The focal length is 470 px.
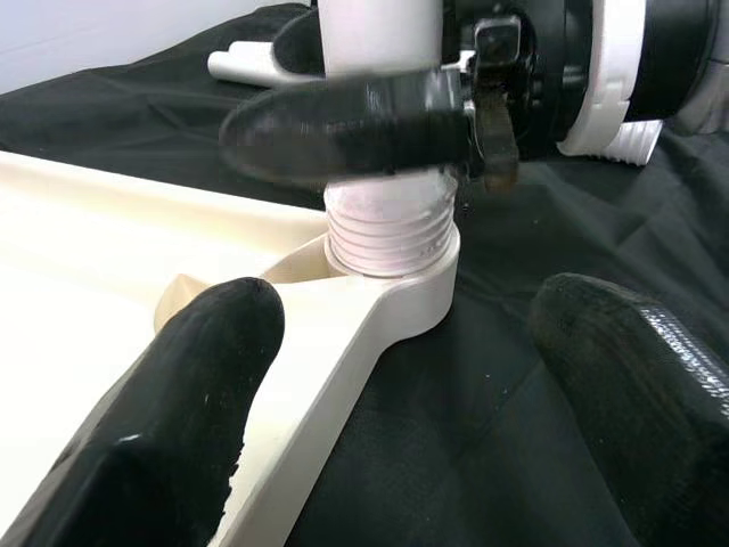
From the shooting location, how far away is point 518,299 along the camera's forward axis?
21.4cm

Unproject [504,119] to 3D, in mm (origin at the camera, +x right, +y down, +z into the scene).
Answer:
(34, -38, 116)

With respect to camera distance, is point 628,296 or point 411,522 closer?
point 628,296

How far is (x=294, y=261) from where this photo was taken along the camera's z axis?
0.635ft

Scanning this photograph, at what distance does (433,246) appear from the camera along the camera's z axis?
177 millimetres

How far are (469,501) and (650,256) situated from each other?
0.16 m

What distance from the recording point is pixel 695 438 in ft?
0.19

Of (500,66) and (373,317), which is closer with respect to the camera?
(500,66)

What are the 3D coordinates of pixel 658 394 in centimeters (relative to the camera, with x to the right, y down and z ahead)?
(3.9, 1.7, 6.2)

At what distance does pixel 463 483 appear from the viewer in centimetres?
15.1

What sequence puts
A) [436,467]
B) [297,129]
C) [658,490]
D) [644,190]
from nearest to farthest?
[658,490]
[297,129]
[436,467]
[644,190]

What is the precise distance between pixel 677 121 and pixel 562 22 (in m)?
0.05

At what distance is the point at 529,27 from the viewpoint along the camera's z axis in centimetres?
11.9

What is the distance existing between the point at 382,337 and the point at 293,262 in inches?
1.90

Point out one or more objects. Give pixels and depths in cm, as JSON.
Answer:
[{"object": "corner socket", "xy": [423, 301], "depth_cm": 18.7}]

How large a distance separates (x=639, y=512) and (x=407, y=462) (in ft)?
0.33

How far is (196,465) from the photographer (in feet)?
0.20

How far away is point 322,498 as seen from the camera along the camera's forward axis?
5.89 inches
